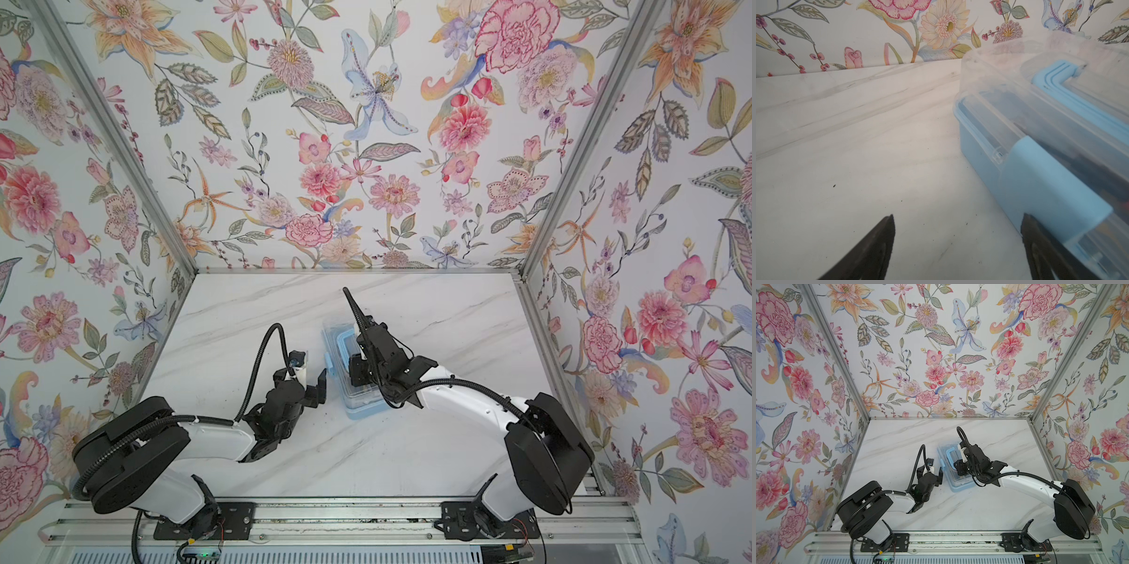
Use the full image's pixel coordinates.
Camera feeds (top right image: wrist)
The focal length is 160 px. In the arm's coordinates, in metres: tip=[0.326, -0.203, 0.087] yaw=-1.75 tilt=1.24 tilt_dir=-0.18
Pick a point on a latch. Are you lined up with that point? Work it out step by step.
Latch: at (1052, 191)
Spot straight below the gripper: (957, 255)
Gap right in the picture ≈ 0.046 m
Gap up in the picture ≈ 0.004 m
Picture right, in the arm's axes = (cos(yaw), sin(yaw)) = (cos(-1.75), sin(-1.75)) = (-0.178, -0.984)
Picture up, in the arm's axes = (-sin(yaw), cos(yaw)) = (0.984, -0.178)
Move = gap right × picture right + gap up × picture up = 0.046 × (-0.178, -0.984) + 0.004 × (0.984, -0.178) = (-0.004, -0.046) m
Target = tip + move = (0.326, -0.203) + (-0.004, -0.046) = (0.322, -0.249) m
Distance to move = √((-0.004)² + (-0.046)²) = 0.046 m
Lined up (within 0.02 m)? 0.046 ≥ 0.02, so no
